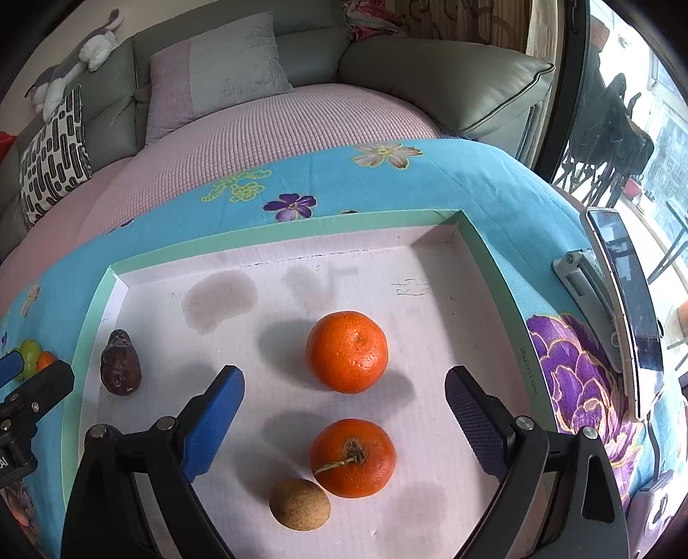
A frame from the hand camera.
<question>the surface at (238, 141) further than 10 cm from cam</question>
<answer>yes</answer>
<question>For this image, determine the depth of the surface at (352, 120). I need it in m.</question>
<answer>0.342</answer>
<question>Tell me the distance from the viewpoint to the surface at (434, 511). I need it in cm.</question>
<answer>9.0</answer>
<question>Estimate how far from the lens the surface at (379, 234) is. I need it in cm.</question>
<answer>17.5</answer>
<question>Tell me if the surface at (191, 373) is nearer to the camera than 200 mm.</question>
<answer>yes</answer>
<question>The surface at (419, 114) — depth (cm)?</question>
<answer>36.8</answer>
